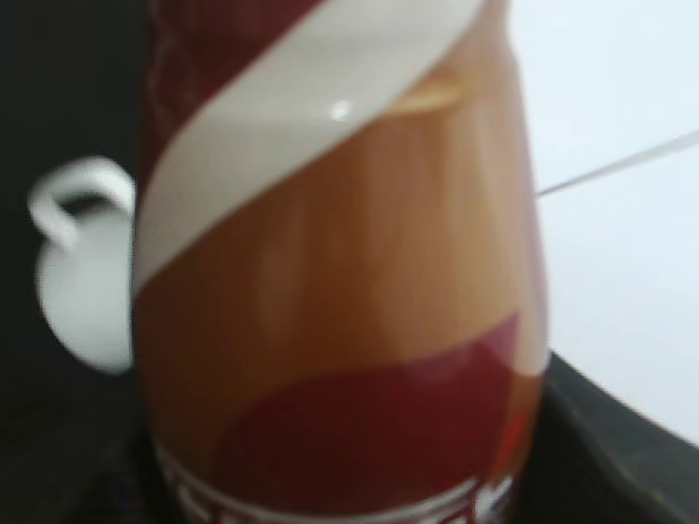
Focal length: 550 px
**Estimate the real-world distance between the surface at (x=6, y=242) and the surface at (x=571, y=44). Use centimeters. Return JSON.**
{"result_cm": 26.0}

**What's the range from the camera to the surface at (x=83, y=294)? Use centimeters. Return JSON.**
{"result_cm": 22.9}

**Does the surface at (x=587, y=93) fall at a range of less than 40 centimeters from the camera? Return JSON.**
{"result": true}

**Camera distance of the surface at (x=7, y=272)? Use centimeters. Return JSON.**
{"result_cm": 24.4}

